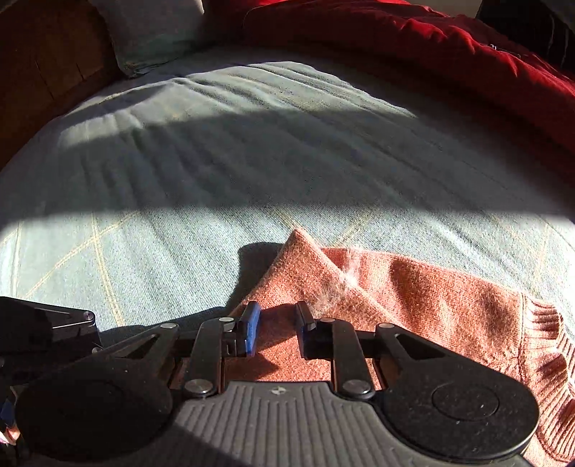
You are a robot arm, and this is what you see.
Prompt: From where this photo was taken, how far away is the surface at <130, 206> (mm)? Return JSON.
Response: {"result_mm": 238}

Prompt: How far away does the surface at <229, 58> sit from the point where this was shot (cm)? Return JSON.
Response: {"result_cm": 52.1}

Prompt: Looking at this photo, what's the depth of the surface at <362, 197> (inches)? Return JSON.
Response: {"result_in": 8.5}

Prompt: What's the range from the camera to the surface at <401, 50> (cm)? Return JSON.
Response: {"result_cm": 34.0}

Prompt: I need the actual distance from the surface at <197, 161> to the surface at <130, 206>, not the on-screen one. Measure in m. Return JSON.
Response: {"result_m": 0.085}

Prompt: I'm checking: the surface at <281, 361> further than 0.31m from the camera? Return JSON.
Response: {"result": false}

